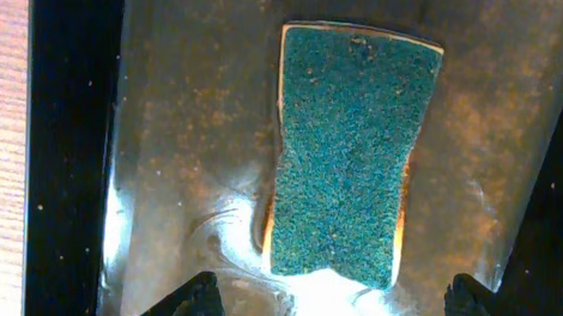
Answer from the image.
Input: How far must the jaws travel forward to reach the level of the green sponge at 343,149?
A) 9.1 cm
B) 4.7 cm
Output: B) 4.7 cm
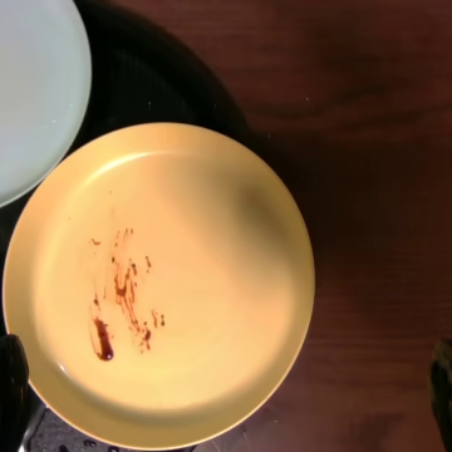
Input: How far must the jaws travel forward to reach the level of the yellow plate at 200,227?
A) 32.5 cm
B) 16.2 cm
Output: B) 16.2 cm
